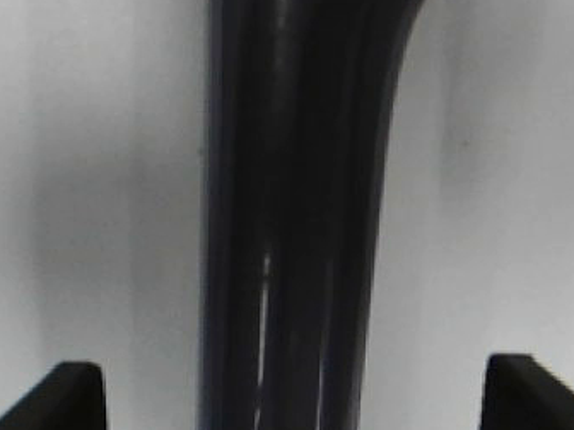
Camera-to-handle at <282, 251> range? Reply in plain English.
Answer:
It's roughly 164 mm from the lens.
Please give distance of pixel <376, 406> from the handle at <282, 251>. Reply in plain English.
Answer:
approx 43 mm
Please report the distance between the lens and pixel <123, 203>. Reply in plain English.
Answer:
Looks like 159 mm.
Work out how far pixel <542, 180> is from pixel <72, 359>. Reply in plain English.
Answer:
Straight line: 100 mm.
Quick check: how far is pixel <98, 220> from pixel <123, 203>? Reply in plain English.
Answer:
6 mm
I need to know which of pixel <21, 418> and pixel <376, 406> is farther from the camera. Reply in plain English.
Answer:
I think pixel <376, 406>.
